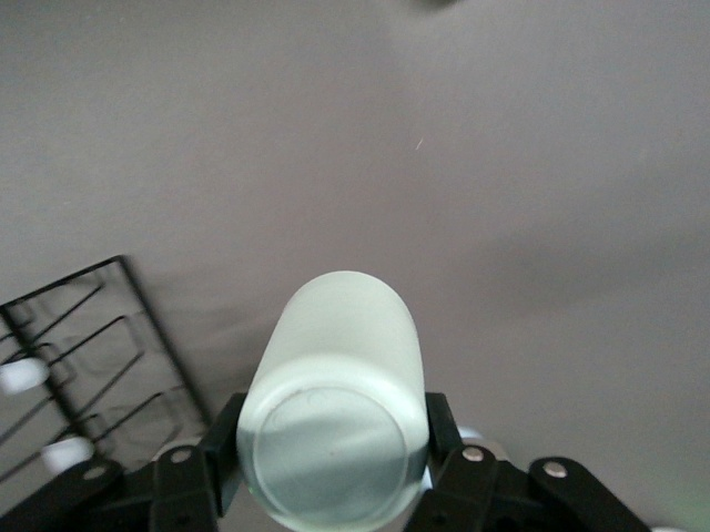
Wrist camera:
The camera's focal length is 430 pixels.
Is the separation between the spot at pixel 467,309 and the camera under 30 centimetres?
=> No
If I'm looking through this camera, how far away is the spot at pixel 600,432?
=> 47.7 centimetres
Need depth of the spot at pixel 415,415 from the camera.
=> 12.3 centimetres
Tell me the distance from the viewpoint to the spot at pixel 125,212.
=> 40.1 centimetres
